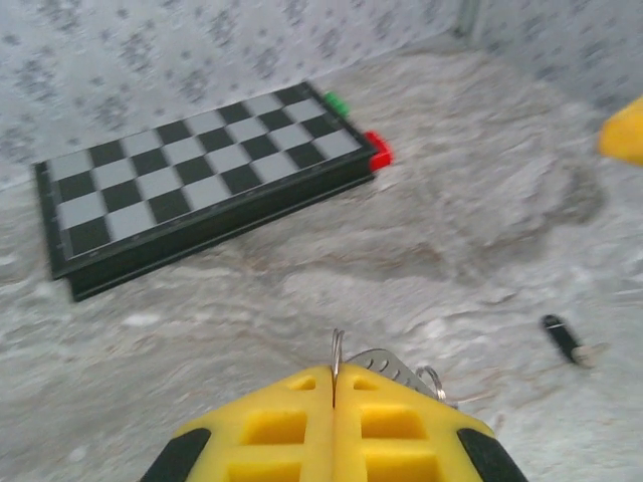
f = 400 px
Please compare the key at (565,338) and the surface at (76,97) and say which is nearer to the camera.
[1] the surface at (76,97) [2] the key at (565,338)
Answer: [2] the key at (565,338)
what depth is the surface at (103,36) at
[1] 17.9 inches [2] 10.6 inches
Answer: [1] 17.9 inches
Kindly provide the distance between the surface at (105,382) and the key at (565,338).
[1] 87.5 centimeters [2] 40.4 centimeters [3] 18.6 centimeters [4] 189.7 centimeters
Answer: [2] 40.4 centimeters
